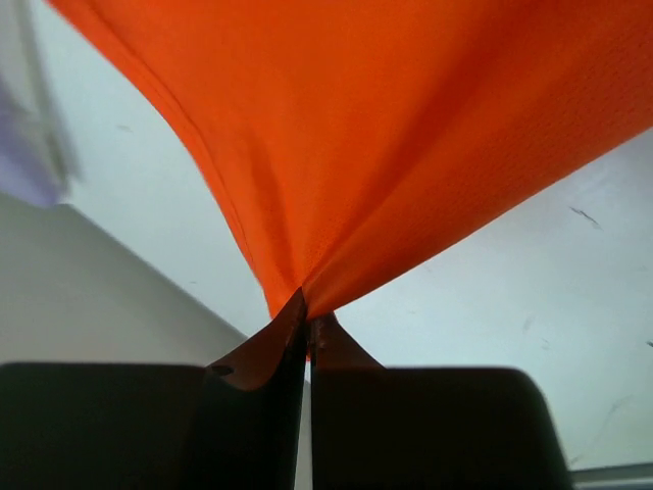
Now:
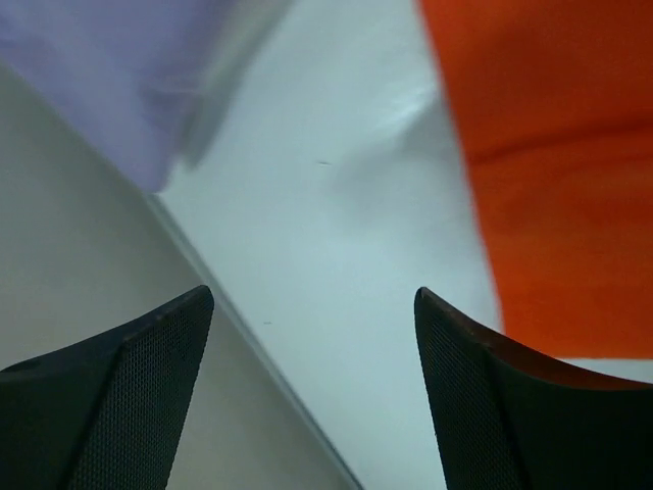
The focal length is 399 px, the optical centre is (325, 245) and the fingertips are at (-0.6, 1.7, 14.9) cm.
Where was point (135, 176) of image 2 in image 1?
[32, 198]
